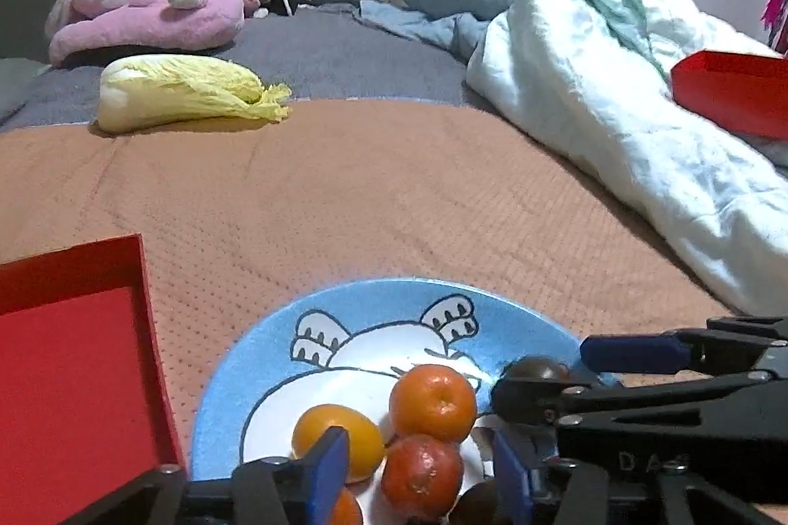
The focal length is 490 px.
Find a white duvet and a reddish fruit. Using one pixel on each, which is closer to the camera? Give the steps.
White duvet: at (651, 132), depth ≈ 41.5 cm
Reddish fruit: at (423, 477), depth ≈ 17.1 cm
Compare the depths: 17.1 < 41.5
Answer: reddish fruit
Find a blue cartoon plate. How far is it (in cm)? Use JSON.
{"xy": [266, 360], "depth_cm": 21.3}
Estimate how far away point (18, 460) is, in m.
0.16
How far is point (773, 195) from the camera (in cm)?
34.4
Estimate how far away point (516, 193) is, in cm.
42.6
